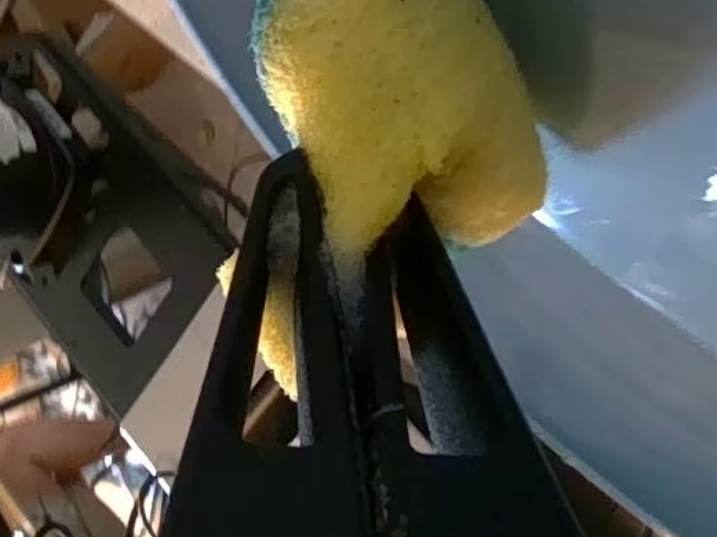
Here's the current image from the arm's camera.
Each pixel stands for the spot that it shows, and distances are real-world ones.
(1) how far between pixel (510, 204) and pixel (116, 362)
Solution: Roughly 41.7 cm in a straight line.
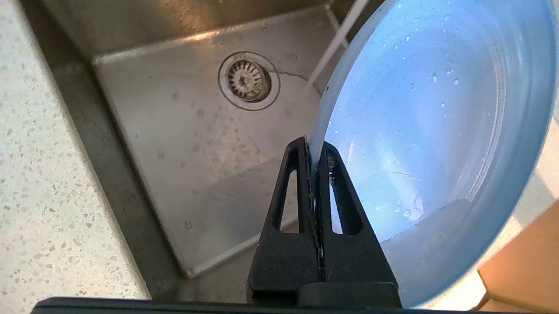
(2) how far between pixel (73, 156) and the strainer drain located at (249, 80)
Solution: Roughly 33.2 cm in a straight line.
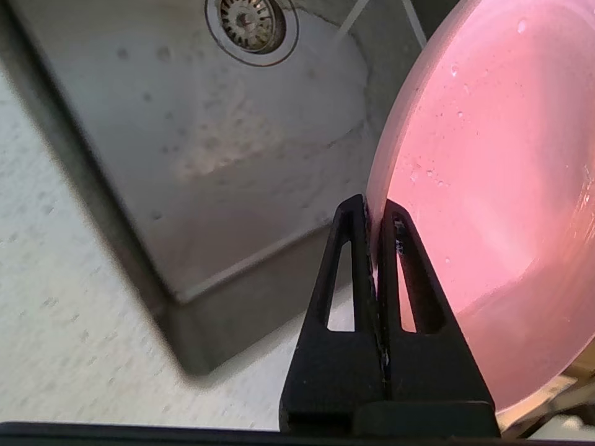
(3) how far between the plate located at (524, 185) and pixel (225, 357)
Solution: Roughly 21.1 cm in a straight line.
